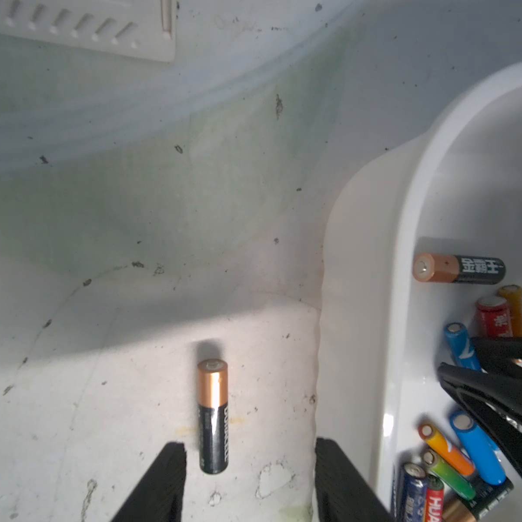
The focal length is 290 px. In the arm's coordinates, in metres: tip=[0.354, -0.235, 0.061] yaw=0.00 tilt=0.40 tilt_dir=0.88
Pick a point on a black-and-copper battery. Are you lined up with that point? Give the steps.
Black-and-copper battery: pixel (213, 423)
Spot straight below the gripper: (228, 385)
Gap right in the image ~ -0.007 m
Gap up in the image ~ -0.016 m
Image right, in the arm's axes = (cos(yaw), sin(yaw)) = (cos(0.00), sin(0.00)) = (1.000, 0.000)
Image up, in the arm's axes = (-sin(yaw), cos(yaw)) = (0.000, 1.000)
Move = gap right * image right + gap up * image up = -0.007 * (1.000, 0.000) + (-0.016) * (0.000, 1.000) = (-0.007, -0.016) m
Target = tip + move = (0.354, -0.235) + (-0.007, -0.016) = (0.347, -0.251) m
Length of the move = sqrt((-0.007)**2 + (-0.016)**2) = 0.017 m
Lined up (within 0.02 m)? 0.017 < 0.02, so yes
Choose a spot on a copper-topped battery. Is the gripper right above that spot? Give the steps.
Copper-topped battery: pixel (213, 366)
Spot straight below the gripper: (228, 385)
Gap right in the image ~ -0.006 m
Gap up in the image ~ 0.007 m
Image right, in the arm's axes = (cos(yaw), sin(yaw)) = (cos(0.00), sin(0.00)) = (1.000, 0.000)
Image up, in the arm's axes = (-sin(yaw), cos(yaw)) = (0.000, 1.000)
Move = gap right * image right + gap up * image up = -0.006 * (1.000, 0.000) + 0.007 * (0.000, 1.000) = (-0.006, 0.007) m
Target = tip + move = (0.354, -0.235) + (-0.006, 0.007) = (0.348, -0.228) m
Length of the move = sqrt((-0.006)**2 + 0.007**2) = 0.009 m
Lined up (within 0.02 m)? 0.009 < 0.02, so yes
